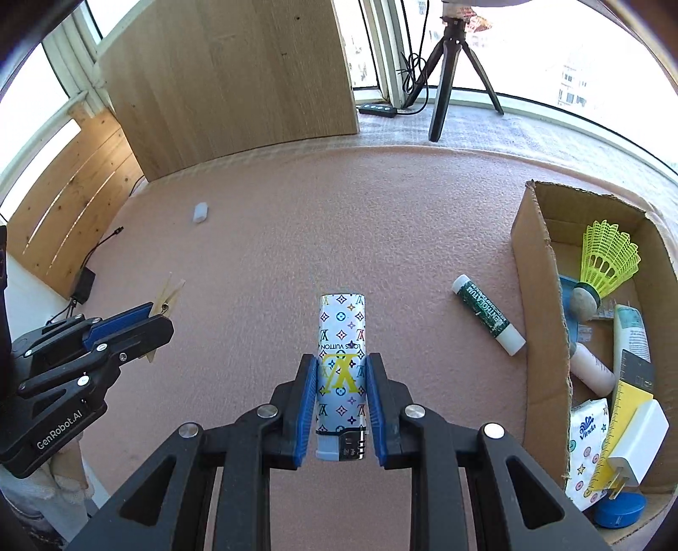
Q1. Could you estimate how far point (190,416) is from the camera, in centimetres? Leave out the unit.
A1. 18.7

Q2. Of point (358,376) and point (436,164), which one is farther from the camera?
A2. point (436,164)

Q3. Say the depth of point (412,112). Use centimetres. Leave out the unit.
A3. 35.1

